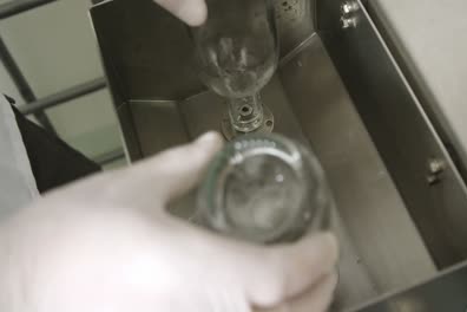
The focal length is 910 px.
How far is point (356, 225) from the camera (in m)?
0.628
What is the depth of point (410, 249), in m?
0.600
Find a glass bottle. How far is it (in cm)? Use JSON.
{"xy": [264, 190], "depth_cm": 46.1}
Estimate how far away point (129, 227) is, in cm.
46.0
